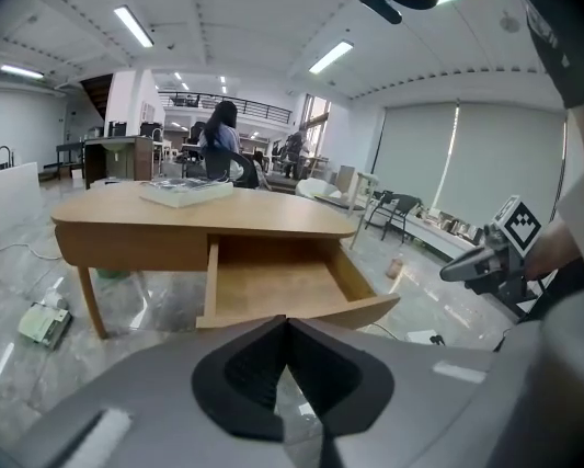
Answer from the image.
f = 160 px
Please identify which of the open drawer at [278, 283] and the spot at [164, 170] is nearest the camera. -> Pretty sure it's the open drawer at [278, 283].
